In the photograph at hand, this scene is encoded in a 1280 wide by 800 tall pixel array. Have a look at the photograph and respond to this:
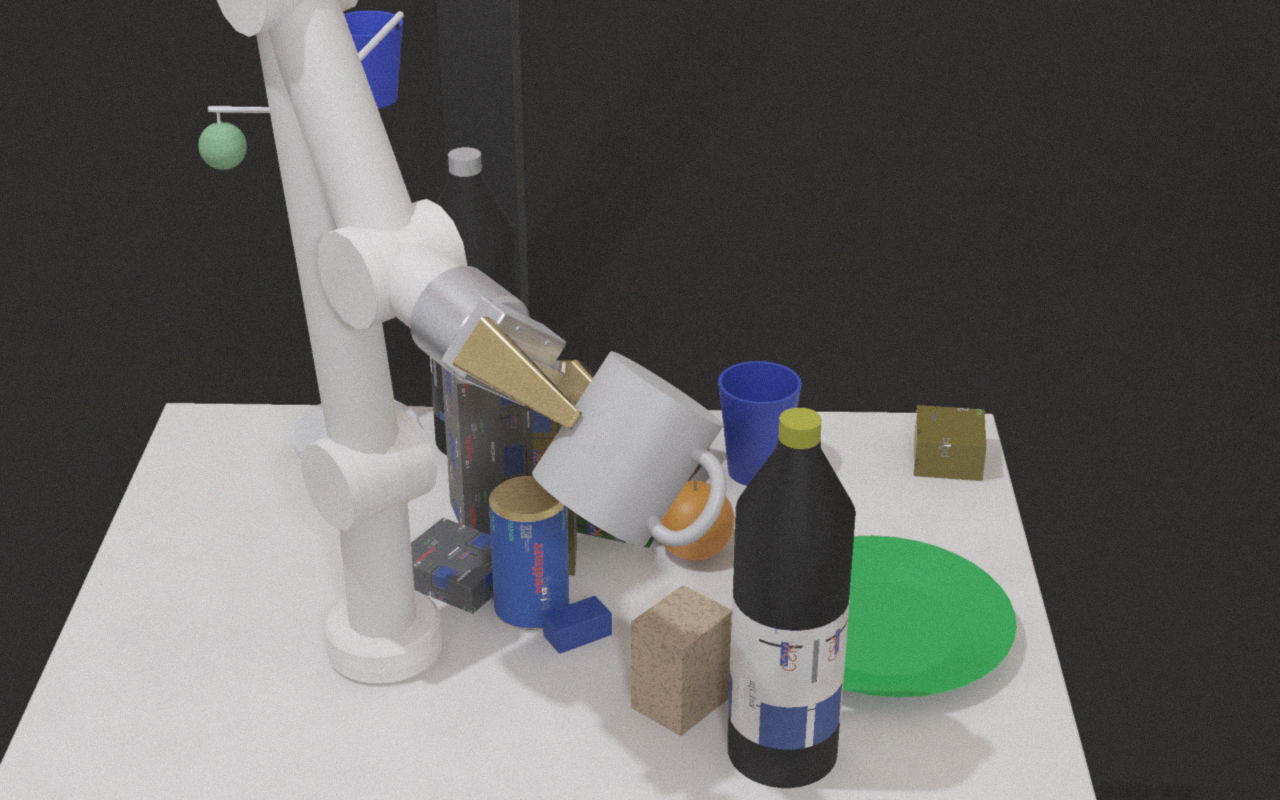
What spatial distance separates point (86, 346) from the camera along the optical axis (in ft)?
11.11

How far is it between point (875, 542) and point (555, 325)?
1.82 meters

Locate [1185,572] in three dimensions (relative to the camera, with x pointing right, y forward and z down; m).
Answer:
(0.823, 2.803, 0.260)

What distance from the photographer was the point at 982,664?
5.074ft

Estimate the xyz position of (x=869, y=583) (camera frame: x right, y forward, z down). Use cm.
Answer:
(20.6, 166.4, 16.4)

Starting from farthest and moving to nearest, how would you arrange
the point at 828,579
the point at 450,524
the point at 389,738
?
the point at 450,524, the point at 389,738, the point at 828,579

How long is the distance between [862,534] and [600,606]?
28.2cm

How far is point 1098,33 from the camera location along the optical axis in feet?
15.71

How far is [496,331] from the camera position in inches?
47.77

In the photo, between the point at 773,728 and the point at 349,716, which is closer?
the point at 773,728

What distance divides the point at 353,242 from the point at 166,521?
54.9 centimetres

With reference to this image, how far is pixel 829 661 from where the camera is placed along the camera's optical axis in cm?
139.2

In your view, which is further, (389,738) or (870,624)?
(870,624)

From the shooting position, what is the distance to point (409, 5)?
496.2cm

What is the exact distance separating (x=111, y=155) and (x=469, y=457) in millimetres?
2706

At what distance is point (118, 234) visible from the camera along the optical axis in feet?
12.40

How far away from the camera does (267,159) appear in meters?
4.10
